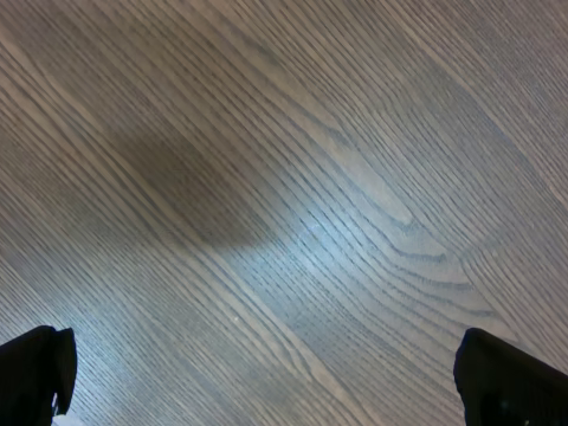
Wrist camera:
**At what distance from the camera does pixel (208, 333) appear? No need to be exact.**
28 cm

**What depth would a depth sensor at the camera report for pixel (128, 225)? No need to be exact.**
26 cm

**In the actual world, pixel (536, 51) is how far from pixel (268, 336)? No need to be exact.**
28 cm

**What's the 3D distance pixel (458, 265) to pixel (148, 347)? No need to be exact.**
24 cm

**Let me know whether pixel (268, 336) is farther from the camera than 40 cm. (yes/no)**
no

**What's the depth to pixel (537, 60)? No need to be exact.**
29 cm

